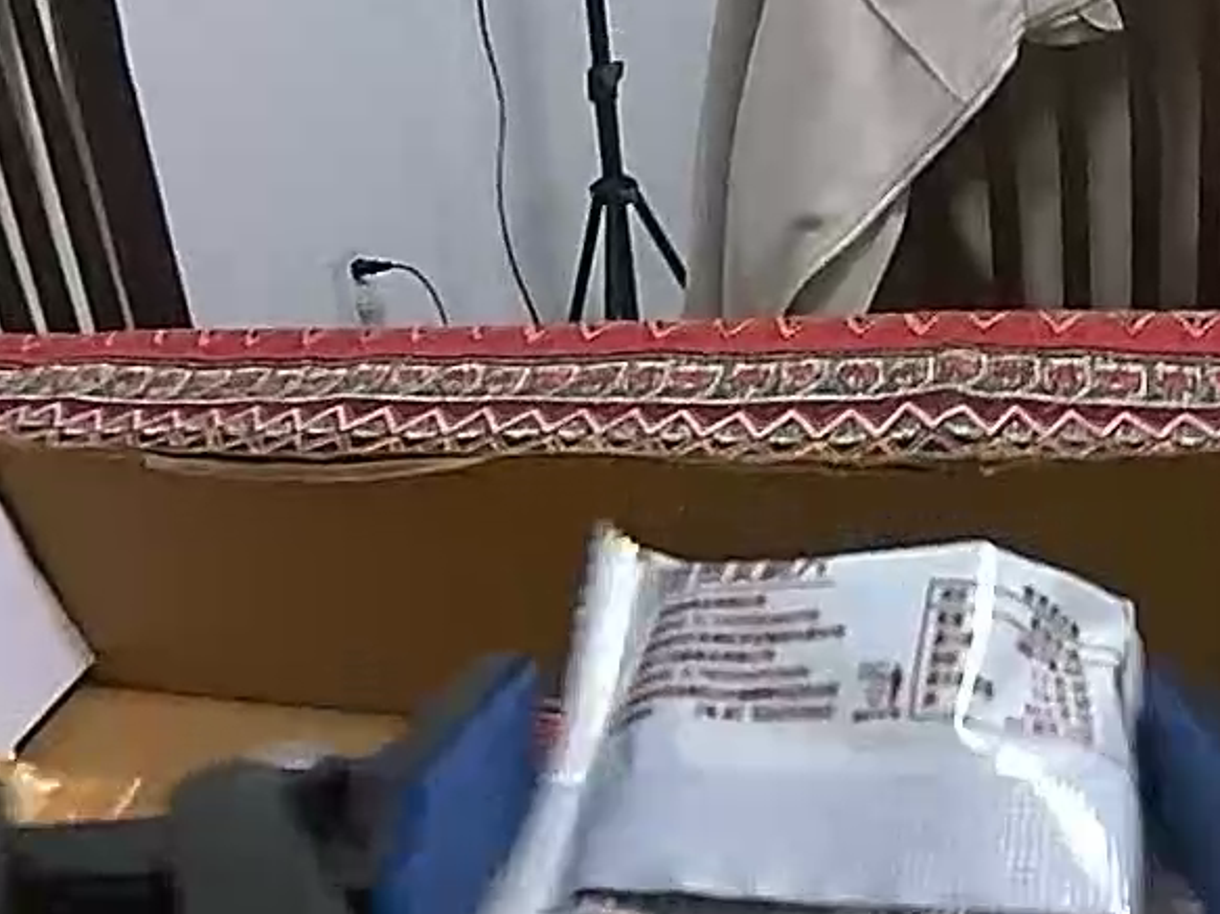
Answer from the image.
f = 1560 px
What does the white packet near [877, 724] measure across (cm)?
4.9 cm.
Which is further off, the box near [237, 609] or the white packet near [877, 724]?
The box.
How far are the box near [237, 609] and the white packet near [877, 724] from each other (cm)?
26.3 cm.
